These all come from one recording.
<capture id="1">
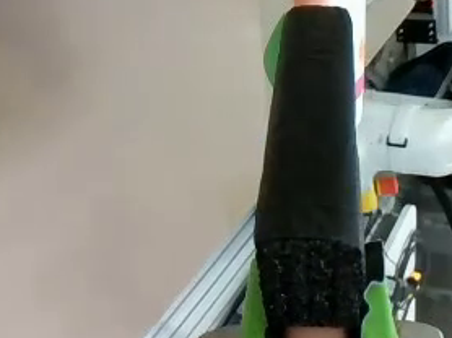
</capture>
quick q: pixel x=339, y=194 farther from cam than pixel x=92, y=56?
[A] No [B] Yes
A
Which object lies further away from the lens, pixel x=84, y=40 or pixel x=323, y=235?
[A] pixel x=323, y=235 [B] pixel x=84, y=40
B
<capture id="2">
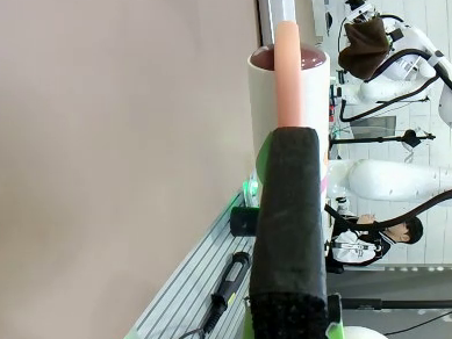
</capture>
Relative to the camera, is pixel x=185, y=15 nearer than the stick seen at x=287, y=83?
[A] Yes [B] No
B
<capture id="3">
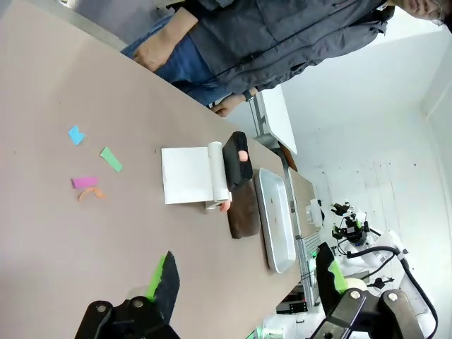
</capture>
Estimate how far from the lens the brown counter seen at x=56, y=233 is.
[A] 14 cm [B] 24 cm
B
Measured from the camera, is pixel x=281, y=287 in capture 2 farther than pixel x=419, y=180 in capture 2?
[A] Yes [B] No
B
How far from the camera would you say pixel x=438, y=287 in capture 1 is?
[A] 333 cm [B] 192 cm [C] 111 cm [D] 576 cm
A
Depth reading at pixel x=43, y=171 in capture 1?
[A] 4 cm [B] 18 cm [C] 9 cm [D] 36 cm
D
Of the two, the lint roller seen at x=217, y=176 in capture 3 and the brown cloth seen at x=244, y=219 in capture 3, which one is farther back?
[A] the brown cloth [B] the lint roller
A
